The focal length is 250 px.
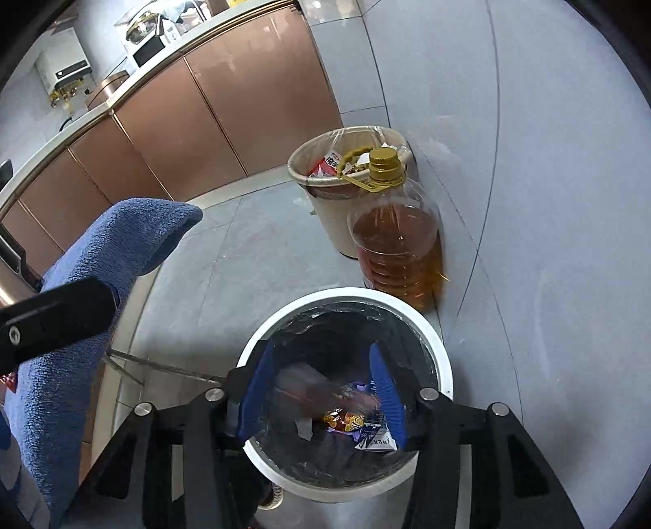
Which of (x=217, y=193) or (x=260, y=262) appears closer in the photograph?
(x=260, y=262)

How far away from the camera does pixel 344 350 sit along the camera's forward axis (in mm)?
388

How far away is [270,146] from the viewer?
88.9 centimetres

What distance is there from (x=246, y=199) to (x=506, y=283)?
1092 millimetres

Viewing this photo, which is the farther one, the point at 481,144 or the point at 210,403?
the point at 481,144

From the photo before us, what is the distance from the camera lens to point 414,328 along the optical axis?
0.897 feet

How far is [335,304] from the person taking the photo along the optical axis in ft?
1.070

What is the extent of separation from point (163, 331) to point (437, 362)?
865mm

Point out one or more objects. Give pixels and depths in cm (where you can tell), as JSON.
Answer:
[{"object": "clear plastic wrapper", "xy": [303, 379]}, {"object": "blue-and-white carton", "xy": [376, 438], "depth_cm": 30.8}]

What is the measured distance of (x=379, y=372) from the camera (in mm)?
96

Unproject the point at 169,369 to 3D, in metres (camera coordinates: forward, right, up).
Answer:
(0.490, -0.361, -0.205)

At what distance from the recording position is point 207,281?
32.40 inches

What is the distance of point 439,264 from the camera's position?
0.429 m

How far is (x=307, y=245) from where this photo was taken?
2.538 ft

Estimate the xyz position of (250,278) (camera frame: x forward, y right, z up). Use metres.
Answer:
(0.766, -0.222, 0.014)

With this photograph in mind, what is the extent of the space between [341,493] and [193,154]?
1190mm

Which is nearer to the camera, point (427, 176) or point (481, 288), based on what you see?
point (481, 288)

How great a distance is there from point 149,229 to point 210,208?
0.967 meters
